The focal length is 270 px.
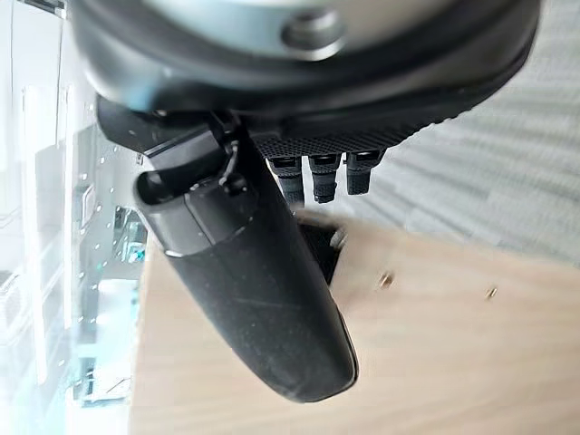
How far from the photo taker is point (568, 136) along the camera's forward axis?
58.9 cm

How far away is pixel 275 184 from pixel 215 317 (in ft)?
0.127

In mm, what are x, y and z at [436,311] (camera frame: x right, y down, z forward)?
(58, 34, 108)

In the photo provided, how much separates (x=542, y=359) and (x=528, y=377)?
0.011 meters

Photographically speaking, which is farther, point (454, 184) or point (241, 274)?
point (454, 184)

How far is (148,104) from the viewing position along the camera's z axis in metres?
0.055

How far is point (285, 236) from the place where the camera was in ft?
0.228

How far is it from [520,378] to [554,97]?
0.799m

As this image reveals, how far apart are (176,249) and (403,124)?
62 mm

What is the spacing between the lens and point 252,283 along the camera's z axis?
68mm

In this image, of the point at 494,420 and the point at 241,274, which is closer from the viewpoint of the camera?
the point at 241,274

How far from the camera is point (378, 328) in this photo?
0.363 feet

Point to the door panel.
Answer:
(435, 363)

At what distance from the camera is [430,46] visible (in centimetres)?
4.6

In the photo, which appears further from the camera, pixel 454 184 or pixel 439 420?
pixel 454 184

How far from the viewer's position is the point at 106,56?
5.0 cm

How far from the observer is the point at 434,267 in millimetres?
104

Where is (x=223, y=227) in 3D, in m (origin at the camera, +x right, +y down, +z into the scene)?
(-0.015, 0.000, 0.061)
